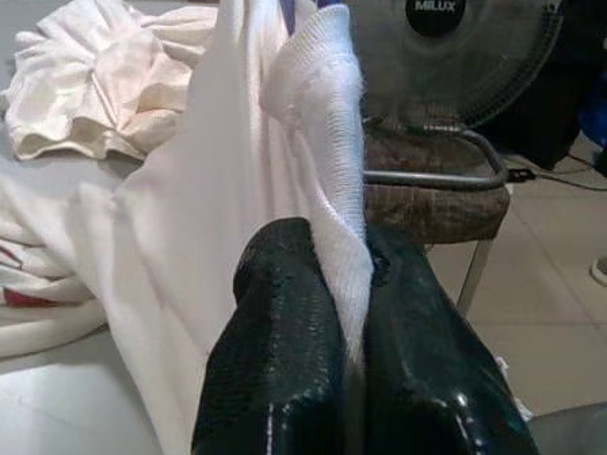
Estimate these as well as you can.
Query: Could you check if the point at (6, 394) is closer to the camera than 16 cm?
1: Yes
2: No
Result: 2
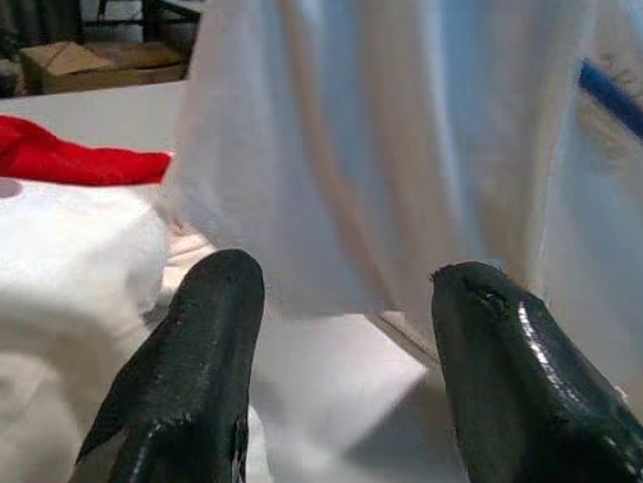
Query: Could you check if the point at (352, 67) is closer to the camera than 9.8 cm?
1: No
2: Yes
Result: 1
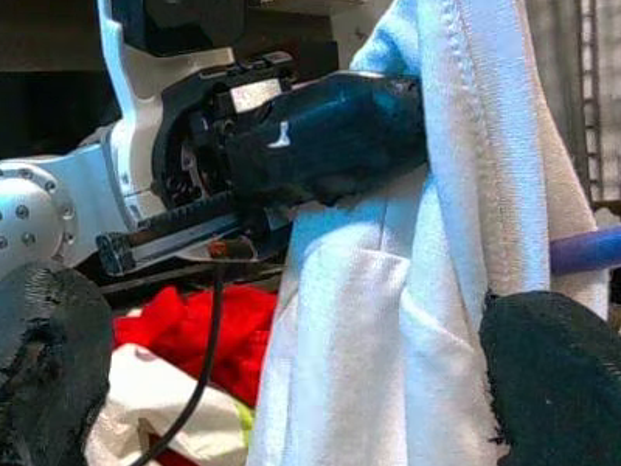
Query: Could you check if the point at (305, 406) is closer to the camera than 40 cm?
1: No
2: Yes
Result: 2
